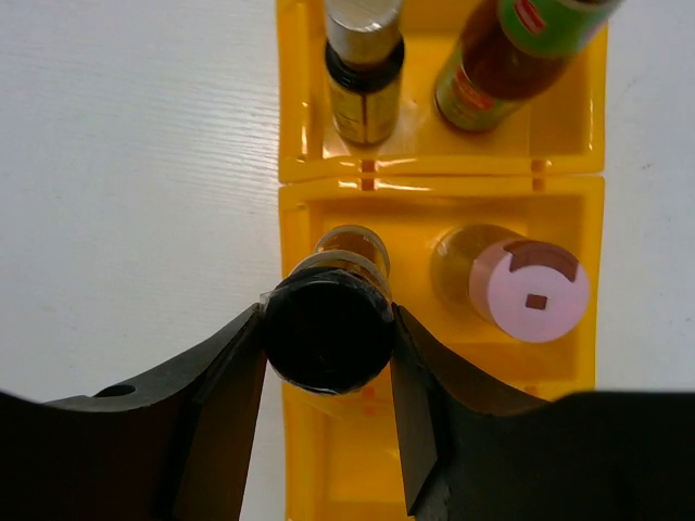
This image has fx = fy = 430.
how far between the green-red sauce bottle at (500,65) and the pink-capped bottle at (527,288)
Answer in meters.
The distance is about 0.098 meters.
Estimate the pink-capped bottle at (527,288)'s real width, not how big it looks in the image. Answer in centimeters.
Close to 4.4 centimeters.
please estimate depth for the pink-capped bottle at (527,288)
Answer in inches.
Estimated at 7.5 inches.
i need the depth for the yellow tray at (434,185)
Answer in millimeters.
The yellow tray at (434,185) sits about 219 millimeters away.
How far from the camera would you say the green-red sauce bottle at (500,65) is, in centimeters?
It's roughly 18.1 centimeters from the lens.
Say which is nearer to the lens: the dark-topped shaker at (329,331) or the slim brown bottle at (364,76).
The dark-topped shaker is closer.
